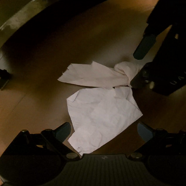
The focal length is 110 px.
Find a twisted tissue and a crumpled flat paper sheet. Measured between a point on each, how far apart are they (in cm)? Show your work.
Twisted tissue: at (105, 73), depth ~ 18.2 cm
Crumpled flat paper sheet: at (102, 116), depth ~ 17.8 cm
Offset in the image plane ~ 7.1 cm
Depth offset = 18.2 - 17.8 = 0.4 cm
Distance = sqrt(offset in the image plane**2 + depth offset**2) = sqrt(7.1**2 + 0.4**2) = 7.1 cm
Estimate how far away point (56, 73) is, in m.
0.180
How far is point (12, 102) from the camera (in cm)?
17.0
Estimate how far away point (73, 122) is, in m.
0.174
